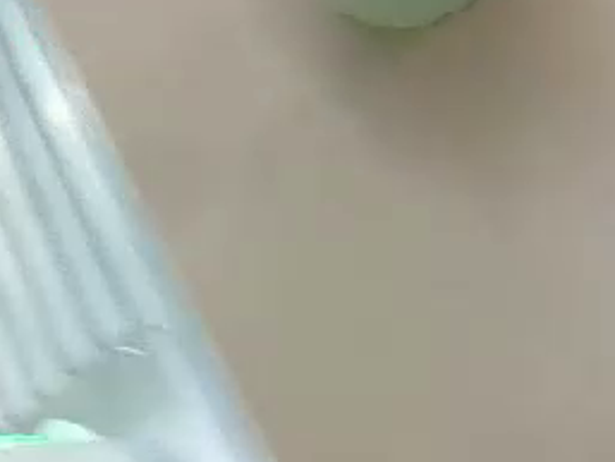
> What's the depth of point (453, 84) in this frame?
Around 11.7 inches
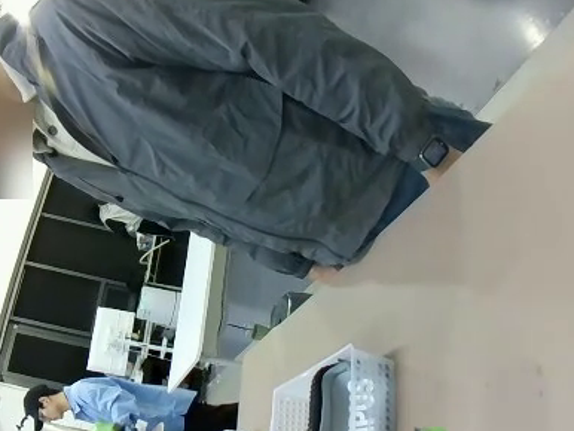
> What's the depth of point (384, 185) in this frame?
Around 32.7 inches
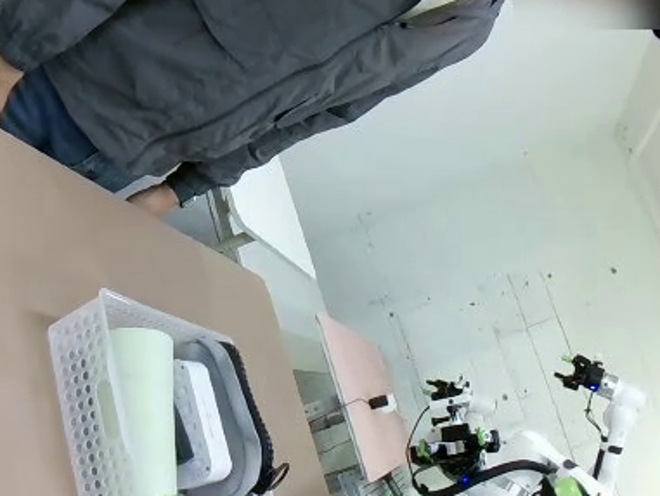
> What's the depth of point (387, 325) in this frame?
Around 163.1 inches
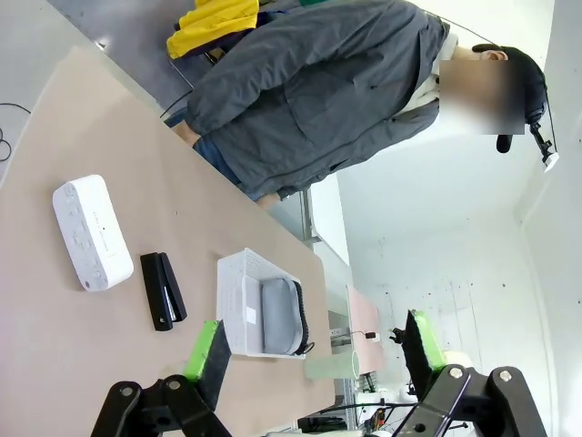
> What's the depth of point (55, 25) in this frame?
Around 43.0 inches
